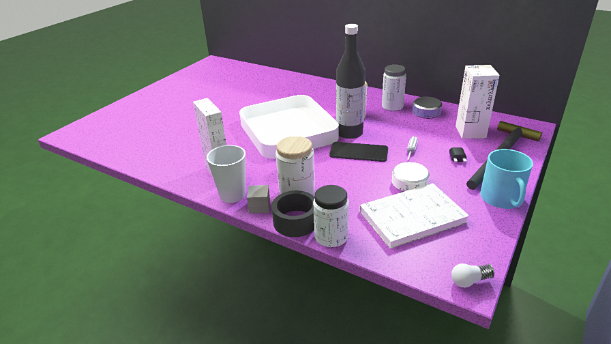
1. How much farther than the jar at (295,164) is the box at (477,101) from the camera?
0.21m.
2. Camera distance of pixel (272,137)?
1.30m.
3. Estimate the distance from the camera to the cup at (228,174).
1.01m.
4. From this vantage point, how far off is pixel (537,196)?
1.44m.
